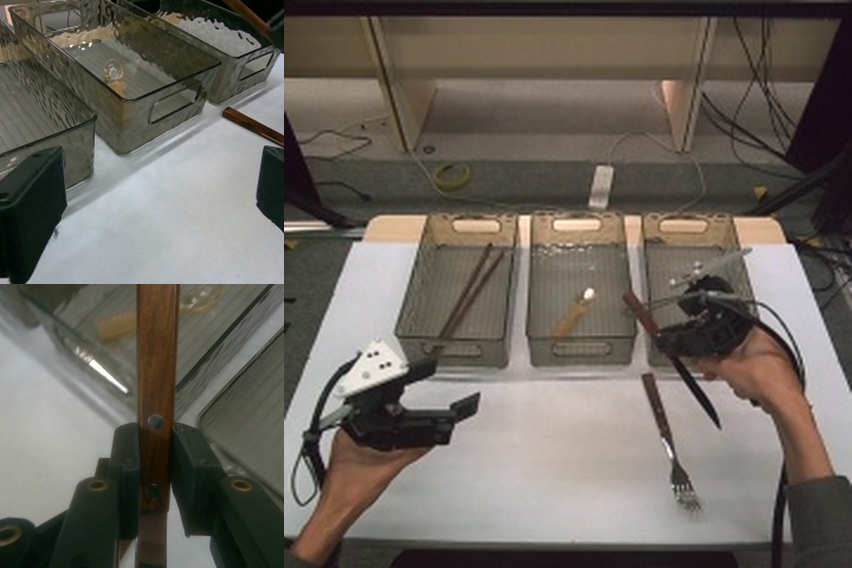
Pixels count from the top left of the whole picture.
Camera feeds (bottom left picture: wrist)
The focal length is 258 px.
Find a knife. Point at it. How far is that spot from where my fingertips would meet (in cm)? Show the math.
Where the fingertips would meet: pixel (152, 441), depth ~ 11.2 cm
Knife: pixel (156, 355), depth ~ 7.9 cm
Ahead = object depth - fingertip depth = 7.9 - 11.2 = -3.3 cm
Right of the fingertips ~ -0.1 cm
Down from the fingertips ~ -2.8 cm
Distance = sqrt(ahead**2 + right**2 + down**2) = sqrt((-3.3)**2 + (-0.1)**2 + (-2.8)**2) = 4.3 cm
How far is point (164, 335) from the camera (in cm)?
7.8
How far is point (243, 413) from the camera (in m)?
0.225
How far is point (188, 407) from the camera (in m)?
0.228
